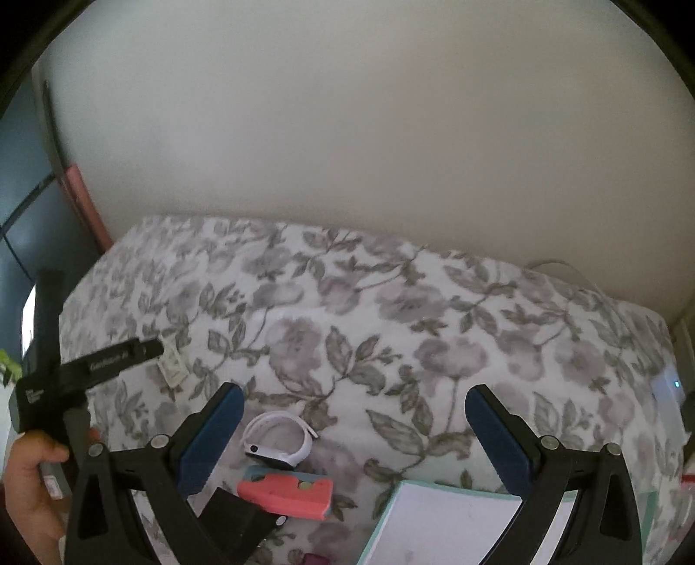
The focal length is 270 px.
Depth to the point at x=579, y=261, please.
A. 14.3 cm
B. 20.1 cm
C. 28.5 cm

C

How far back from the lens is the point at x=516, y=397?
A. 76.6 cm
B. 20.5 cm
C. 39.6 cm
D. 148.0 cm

B

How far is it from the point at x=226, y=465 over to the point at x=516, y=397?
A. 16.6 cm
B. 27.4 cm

B

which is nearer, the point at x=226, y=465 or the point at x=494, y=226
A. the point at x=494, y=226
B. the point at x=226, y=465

B

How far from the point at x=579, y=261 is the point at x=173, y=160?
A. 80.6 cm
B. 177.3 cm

A

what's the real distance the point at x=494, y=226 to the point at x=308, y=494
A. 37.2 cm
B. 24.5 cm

A

